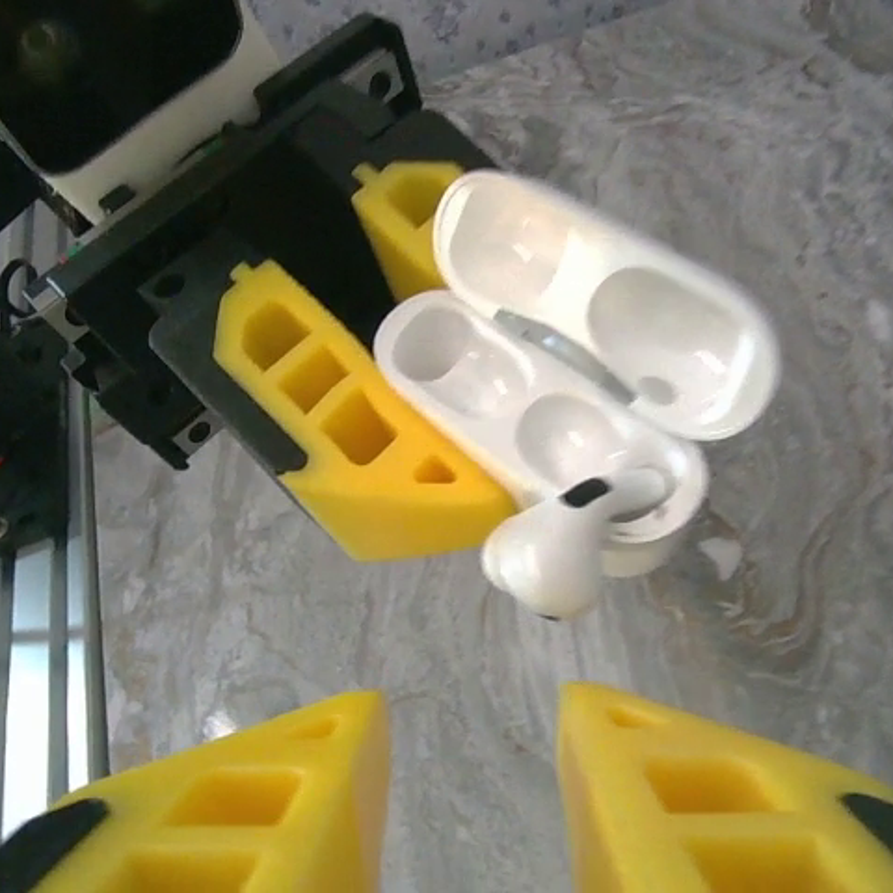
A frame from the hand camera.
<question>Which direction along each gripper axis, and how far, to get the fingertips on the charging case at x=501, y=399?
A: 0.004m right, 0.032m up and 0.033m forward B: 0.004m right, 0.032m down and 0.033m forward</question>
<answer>A: 0.004m right, 0.032m up and 0.033m forward</answer>
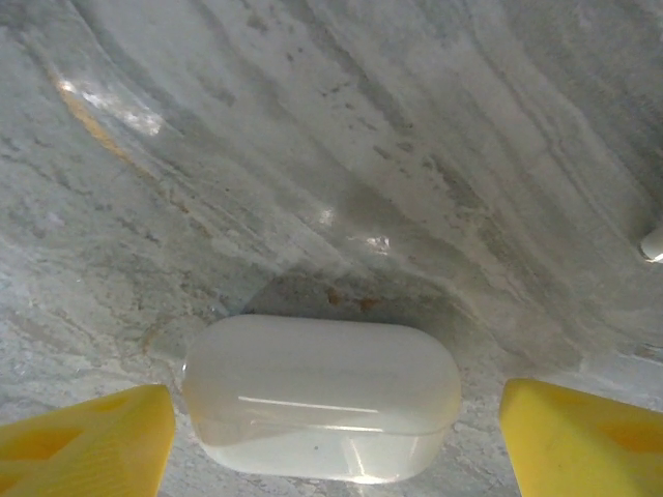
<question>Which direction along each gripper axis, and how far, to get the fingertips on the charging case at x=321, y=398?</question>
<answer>0.003m left, 0.012m up and 0.010m back</answer>
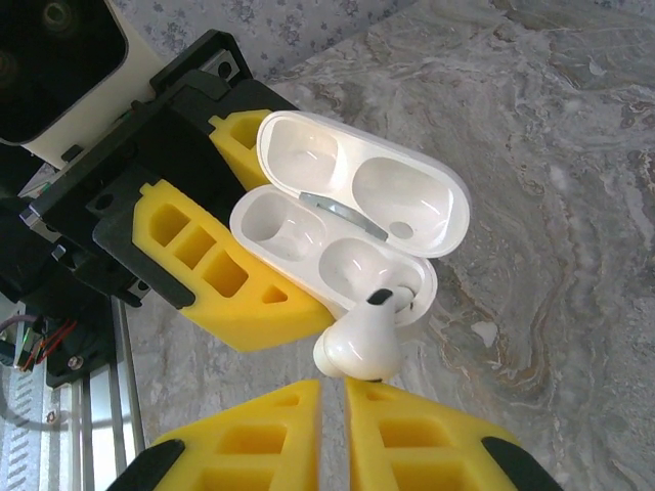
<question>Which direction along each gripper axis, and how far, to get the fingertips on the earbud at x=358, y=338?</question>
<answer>0.005m right, 0.019m up and 0.002m back</answer>
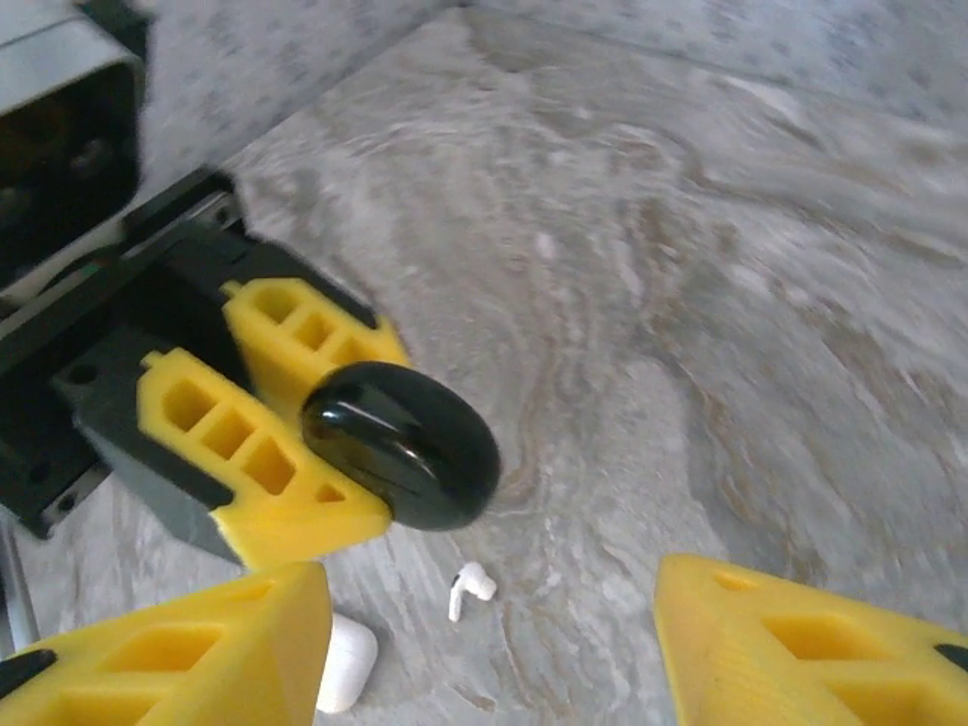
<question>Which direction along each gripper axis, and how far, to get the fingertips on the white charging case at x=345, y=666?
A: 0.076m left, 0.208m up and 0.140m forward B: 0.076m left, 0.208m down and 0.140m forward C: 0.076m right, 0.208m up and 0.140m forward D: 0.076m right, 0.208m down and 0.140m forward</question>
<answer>B: 0.076m left, 0.208m down and 0.140m forward</answer>
